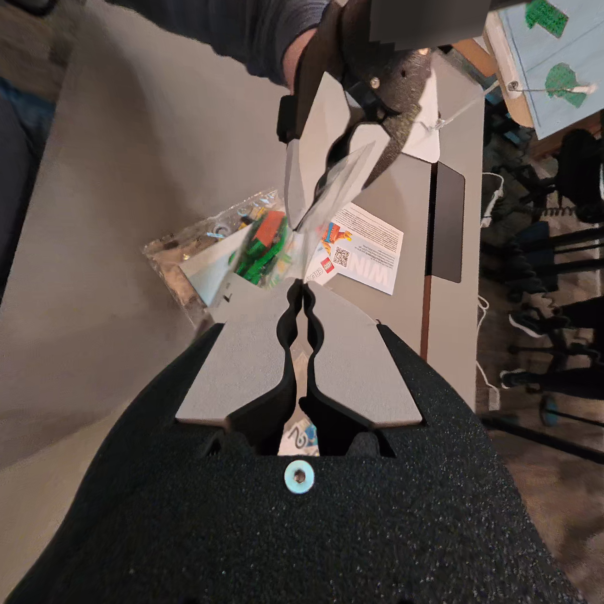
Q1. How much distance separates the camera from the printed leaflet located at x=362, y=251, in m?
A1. 0.44 m.

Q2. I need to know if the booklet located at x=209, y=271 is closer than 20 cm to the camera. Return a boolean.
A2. False

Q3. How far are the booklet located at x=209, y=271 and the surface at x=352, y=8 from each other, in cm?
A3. 26 cm.

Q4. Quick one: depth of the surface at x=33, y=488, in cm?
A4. 24 cm.

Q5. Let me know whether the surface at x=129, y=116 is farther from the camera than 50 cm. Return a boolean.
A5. False

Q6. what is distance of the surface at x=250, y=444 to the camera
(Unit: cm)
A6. 7 cm.

